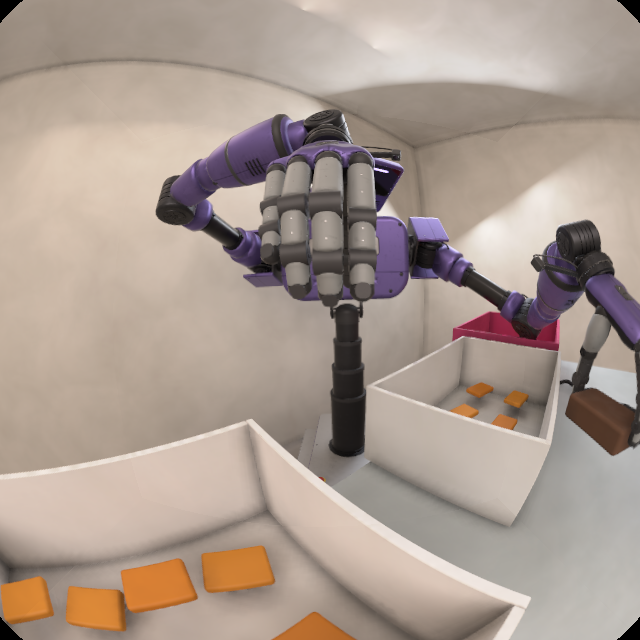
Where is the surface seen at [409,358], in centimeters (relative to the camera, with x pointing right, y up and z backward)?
(91.7, -39.5, -257.4)

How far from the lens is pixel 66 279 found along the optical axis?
80.1 centimetres

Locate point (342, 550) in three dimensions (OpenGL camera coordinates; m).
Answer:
(0.026, -0.270, -0.224)

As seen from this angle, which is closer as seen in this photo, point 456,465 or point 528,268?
point 456,465

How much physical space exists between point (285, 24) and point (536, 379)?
195.6 centimetres

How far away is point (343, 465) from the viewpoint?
1.11m

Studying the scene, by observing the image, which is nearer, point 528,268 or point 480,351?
point 480,351

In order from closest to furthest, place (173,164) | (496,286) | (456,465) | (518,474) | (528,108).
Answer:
1. (518,474)
2. (456,465)
3. (496,286)
4. (173,164)
5. (528,108)

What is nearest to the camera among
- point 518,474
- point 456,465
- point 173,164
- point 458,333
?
point 518,474

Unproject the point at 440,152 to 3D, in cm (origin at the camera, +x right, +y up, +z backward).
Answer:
(123.2, 171.2, -211.6)

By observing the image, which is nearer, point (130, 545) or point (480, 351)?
point (130, 545)

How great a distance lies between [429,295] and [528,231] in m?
1.22

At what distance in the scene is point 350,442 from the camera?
1.18 meters

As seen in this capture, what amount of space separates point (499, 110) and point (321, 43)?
1.52 m

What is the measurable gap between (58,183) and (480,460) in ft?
5.85

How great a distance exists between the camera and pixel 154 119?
35.85 inches

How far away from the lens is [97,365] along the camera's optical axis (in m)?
0.94

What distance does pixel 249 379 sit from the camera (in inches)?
58.56

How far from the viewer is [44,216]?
66.7cm

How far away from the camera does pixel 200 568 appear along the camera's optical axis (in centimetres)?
25.4

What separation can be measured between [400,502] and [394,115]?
2532 millimetres

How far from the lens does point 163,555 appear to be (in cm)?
26.0

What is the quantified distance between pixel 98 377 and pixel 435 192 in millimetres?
3063
